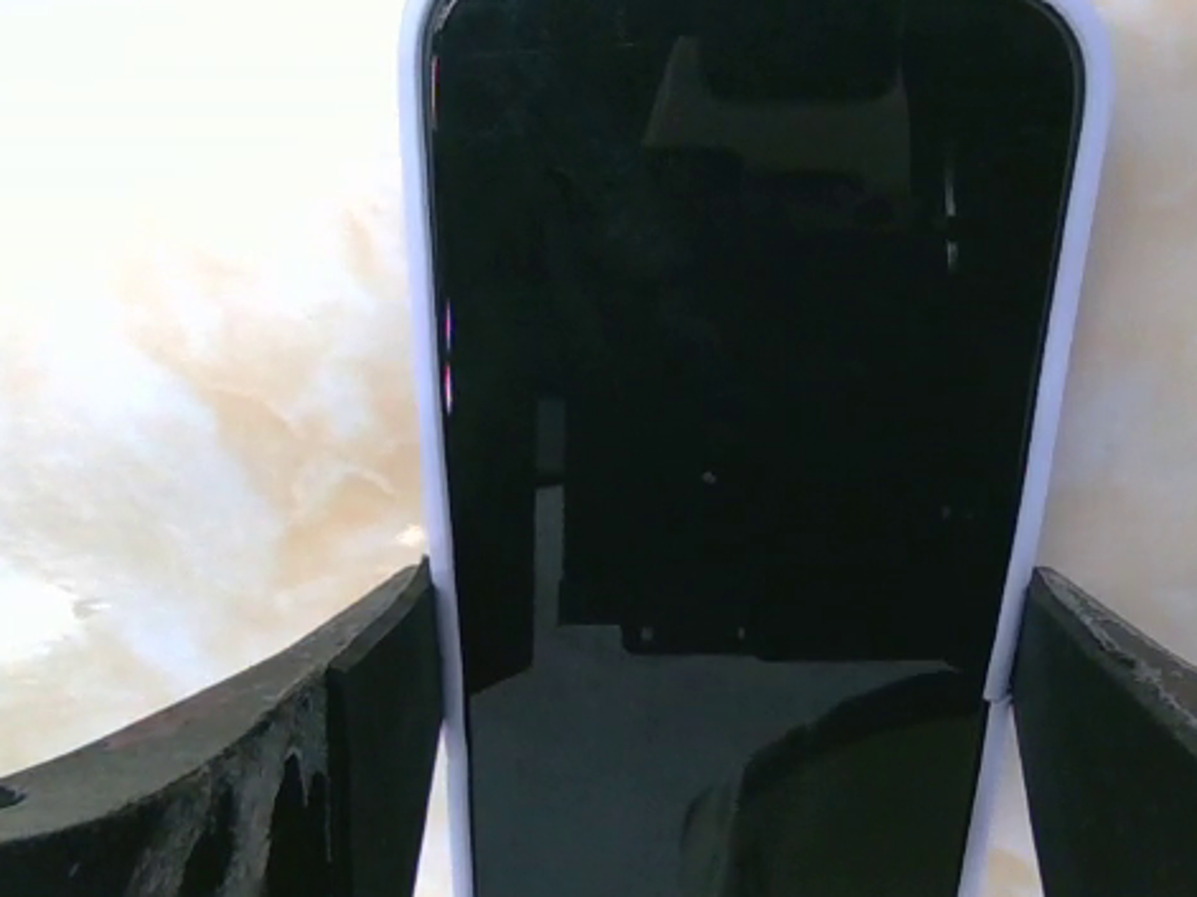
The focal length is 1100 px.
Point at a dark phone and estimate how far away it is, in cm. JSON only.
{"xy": [753, 148], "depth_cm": 11.5}
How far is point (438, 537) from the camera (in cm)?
13.2
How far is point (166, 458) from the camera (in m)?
0.16
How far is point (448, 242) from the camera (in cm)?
11.8
